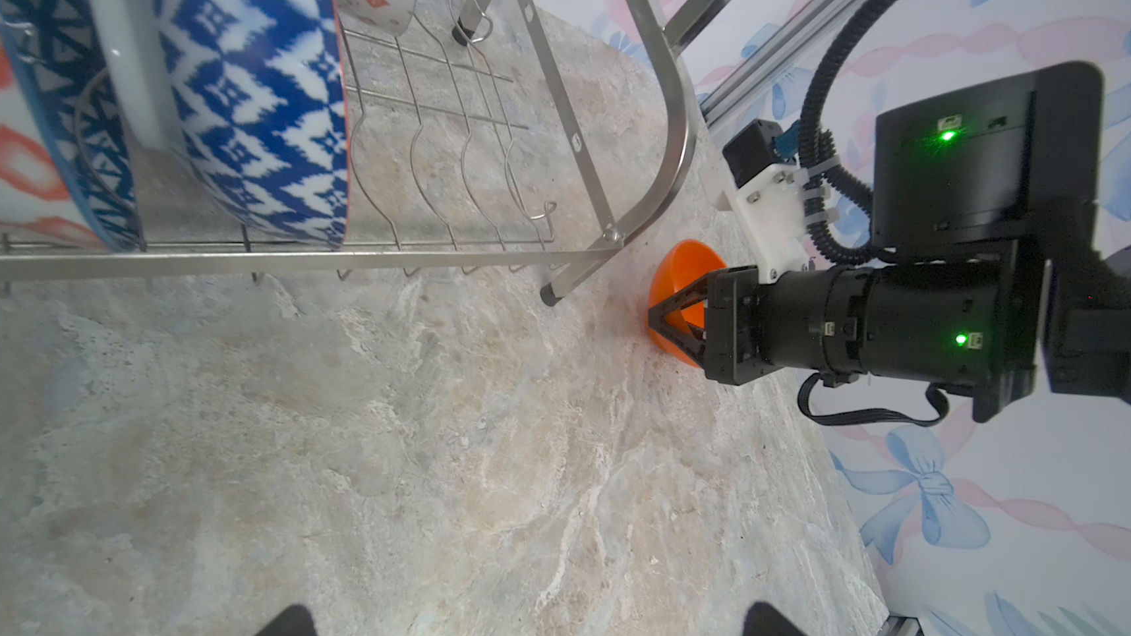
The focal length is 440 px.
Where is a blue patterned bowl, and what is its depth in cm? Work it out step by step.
Position in the image: (247, 29)
Endpoints: (178, 113), (343, 98)
Apparent span = √((343 − 178)² + (113 − 98)²) = 166 px
Actual span ≈ 4.7 cm
Distance from the camera = focal length × actual span / apparent span = 440 × 4.7 / 166 = 12.5 cm
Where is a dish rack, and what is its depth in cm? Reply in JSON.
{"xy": [6, 260], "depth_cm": 11.1}
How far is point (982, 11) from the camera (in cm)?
48.0
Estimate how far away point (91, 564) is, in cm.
16.3
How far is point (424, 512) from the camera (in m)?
0.241
